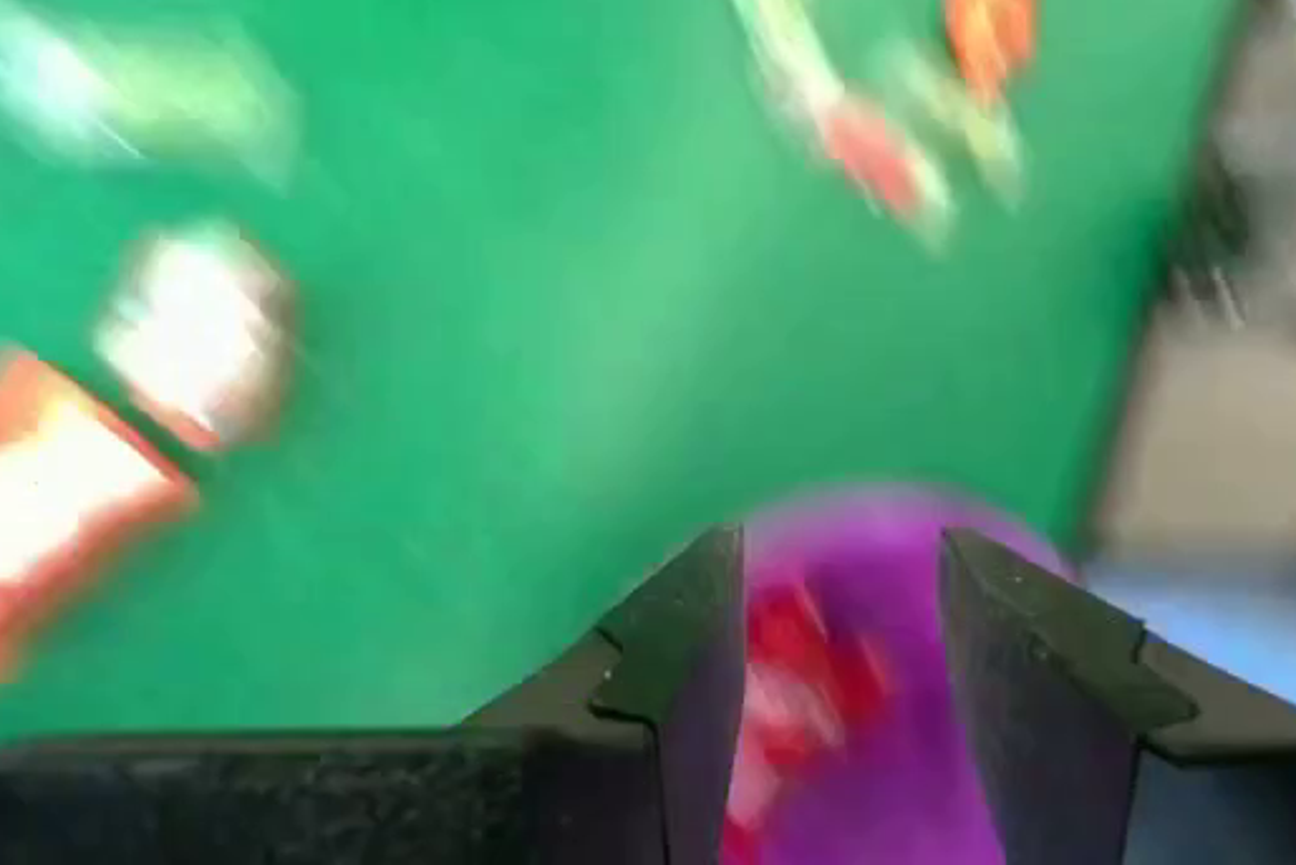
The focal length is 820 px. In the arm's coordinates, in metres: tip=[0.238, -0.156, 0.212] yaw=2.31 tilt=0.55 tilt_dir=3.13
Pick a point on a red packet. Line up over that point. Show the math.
Red packet: pixel (66, 485)
Where the gripper would land: (582, 492)
Gap right in the image ~ -0.155 m
Gap up in the image ~ 0.006 m
Image right, in the arm's axes = (cos(yaw), sin(yaw)) = (cos(2.31), sin(2.31)) = (-0.674, 0.739)
Image up, in the arm's axes = (-sin(yaw), cos(yaw)) = (-0.739, -0.674)
Move = gap right * image right + gap up * image up = -0.155 * (-0.674, 0.739) + 0.006 * (-0.739, -0.674) = (0.100, -0.119) m
New position = tip + move = (0.238, -0.156) + (0.100, -0.119) = (0.338, -0.275) m
Length of the move = sqrt(0.100**2 + (-0.119)**2) = 0.155 m
Lined up before the move (within 0.02 m)? 0.155 >= 0.02, so no
